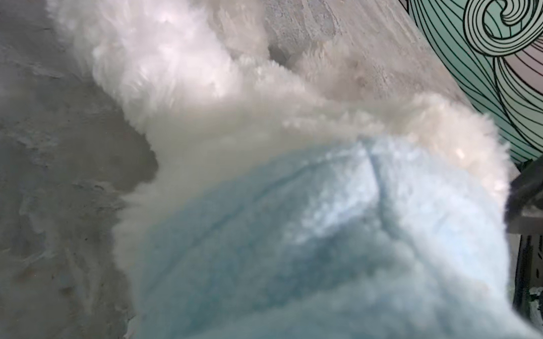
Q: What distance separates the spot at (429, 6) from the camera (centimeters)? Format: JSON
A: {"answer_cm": 56.9}
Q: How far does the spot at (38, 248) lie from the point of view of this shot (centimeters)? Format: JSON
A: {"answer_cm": 17.6}
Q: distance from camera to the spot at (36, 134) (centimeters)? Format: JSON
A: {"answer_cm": 20.0}
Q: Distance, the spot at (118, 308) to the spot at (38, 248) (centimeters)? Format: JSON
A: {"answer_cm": 4.4}
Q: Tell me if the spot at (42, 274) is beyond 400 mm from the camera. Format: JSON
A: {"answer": false}
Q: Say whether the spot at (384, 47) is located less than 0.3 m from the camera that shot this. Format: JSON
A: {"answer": false}
